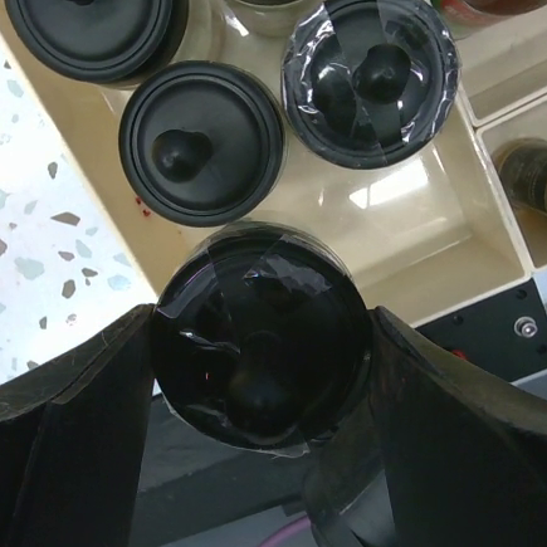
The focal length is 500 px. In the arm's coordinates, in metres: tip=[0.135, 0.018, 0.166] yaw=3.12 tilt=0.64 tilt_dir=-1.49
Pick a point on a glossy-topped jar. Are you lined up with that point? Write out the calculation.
Glossy-topped jar: pixel (107, 18)
Going straight down, the gripper lands at: (261, 318)
Offset right in the image ≈ -0.057 m
Offset up in the image ≈ 0.094 m
Image right, in the arm's axes = (cos(yaw), sin(yaw)) = (cos(3.12), sin(3.12)) = (-1.000, 0.022)
Image up, in the arm's axes = (-sin(yaw), cos(yaw)) = (-0.022, -1.000)
Move = offset right × image right + offset up × image up = -0.057 × (-1.000, 0.022) + 0.094 × (-0.022, -1.000) = (0.055, -0.095) m
New position = tip + move = (0.135, 0.018) + (0.055, -0.095) = (0.190, -0.077) m
Length of the move = √(0.055² + (-0.095)²) = 0.110 m
Lined up (within 0.02 m)? 0.110 ≥ 0.02, so no
